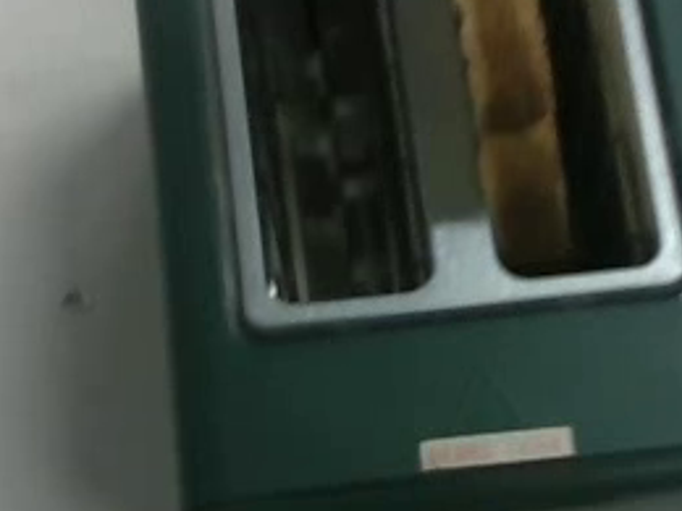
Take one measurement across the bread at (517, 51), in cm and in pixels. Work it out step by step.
Physical span ≈ 1.6 cm
Opposite edges: (466, 59), (547, 47)
Apparent span = √((547 - 466)² + (59 - 47)²) = 82 px
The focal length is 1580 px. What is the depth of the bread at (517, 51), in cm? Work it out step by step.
Depth = focal length · physical span / apparent span = 1580 · 1.6 / 82 = 30.8 cm
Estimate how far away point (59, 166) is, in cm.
50.8
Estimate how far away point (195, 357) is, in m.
0.320
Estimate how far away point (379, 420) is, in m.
0.318
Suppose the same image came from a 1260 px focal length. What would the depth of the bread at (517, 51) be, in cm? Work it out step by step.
Depth = focal length · physical span / apparent span = 1260 · 1.6 / 82 = 24.6 cm
